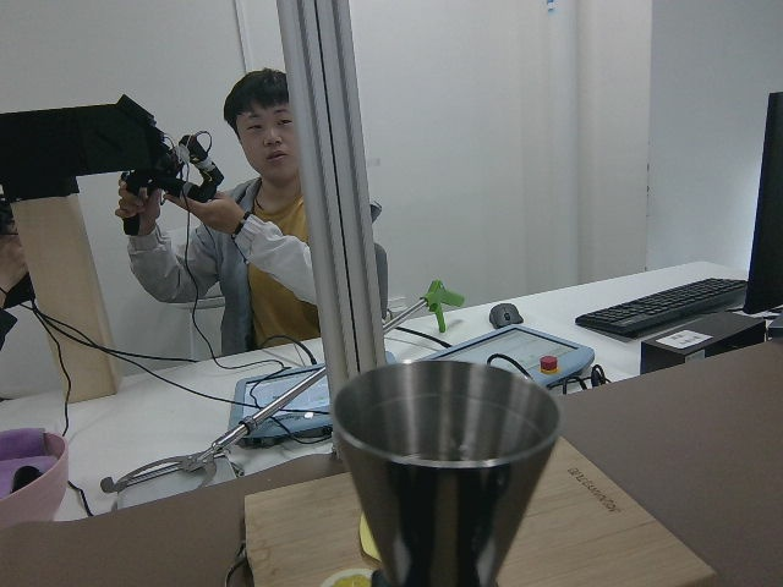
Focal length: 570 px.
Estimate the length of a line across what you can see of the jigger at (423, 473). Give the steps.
Actual size ≈ 4.3 cm
Endpoints: (351, 473), (540, 473)
Size in the image = 540 − 351 = 189 px
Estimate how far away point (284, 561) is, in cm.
45.9
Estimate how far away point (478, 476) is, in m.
0.12
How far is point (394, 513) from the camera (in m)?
0.13
